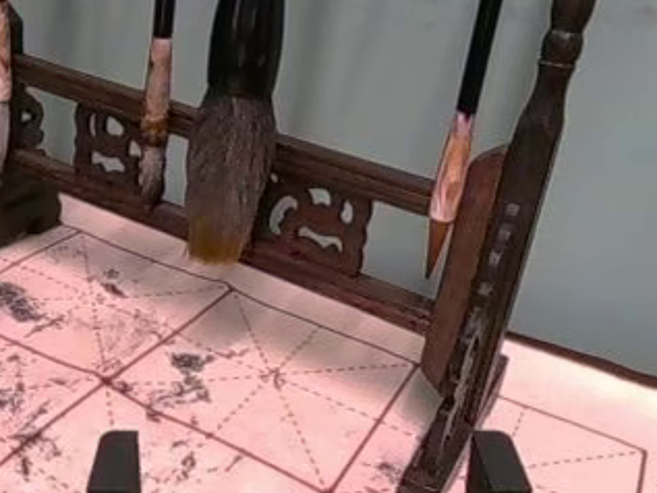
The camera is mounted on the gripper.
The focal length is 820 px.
Question: Determine whether point [19, 479] or point [340, 357] is closer to the camera.
Answer: Point [19, 479].

Question: Would point [34, 135] be farther from the viewpoint than point [608, 483]? (Y/N)
Answer: Y.

Question: camera to point [367, 380] distance pls
In cm, please.
Answer: 36.1cm.

Question: How far back is point [181, 79] relative to point [160, 19], as seen by the camera? In cm, please.
Answer: 14.4cm.

